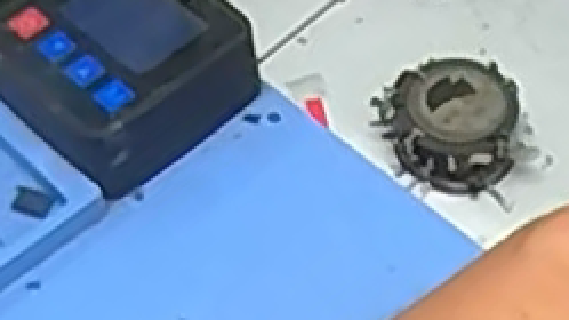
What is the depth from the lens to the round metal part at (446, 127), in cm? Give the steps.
Edges: (374, 125), (519, 125)
Actual span across the line of sight ≈ 4.6 cm
Apparent span = 519 - 374 = 145 px
Focal length ≈ 1300 px
Distance from the camera = focal length * actual span / apparent span = 1300 * 4.6 / 145 = 41.2 cm
